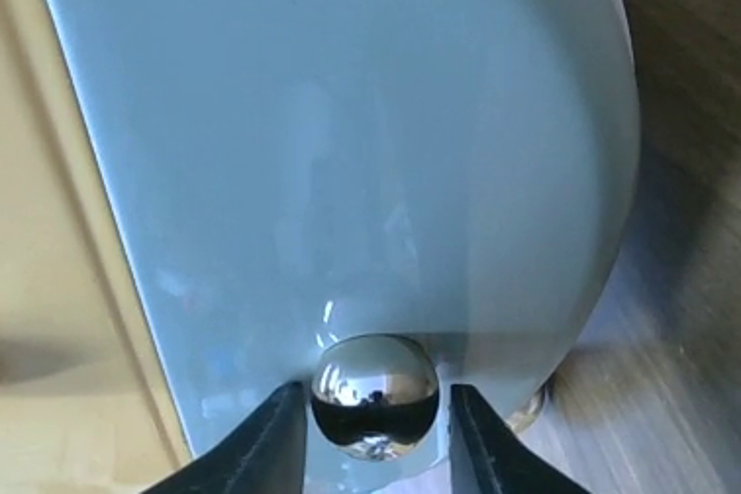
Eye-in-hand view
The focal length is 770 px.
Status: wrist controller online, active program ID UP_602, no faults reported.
Is the fingertip distance to the chrome knob at (377, 393) shorter than 30 millimeters? Write 1 for yes and 0 for no. 1
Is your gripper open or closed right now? Open, fingers apart
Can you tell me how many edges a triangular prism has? Nine edges
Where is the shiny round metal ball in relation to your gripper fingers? The shiny metal ball is between the tips of my two gripper fingers.
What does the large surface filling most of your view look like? Smooth, glossy, pale blue-grey
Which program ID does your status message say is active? The active program ID is UP_602.
